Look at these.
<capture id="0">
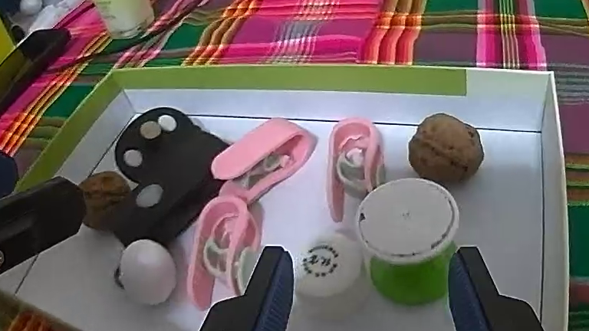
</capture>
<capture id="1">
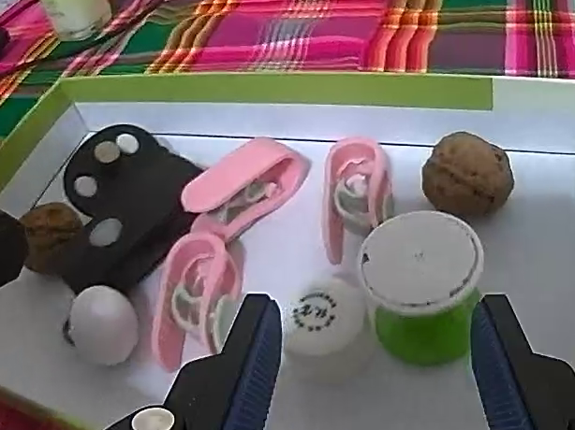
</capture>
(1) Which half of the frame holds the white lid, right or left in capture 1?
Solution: Right
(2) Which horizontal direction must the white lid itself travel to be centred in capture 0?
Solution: Left
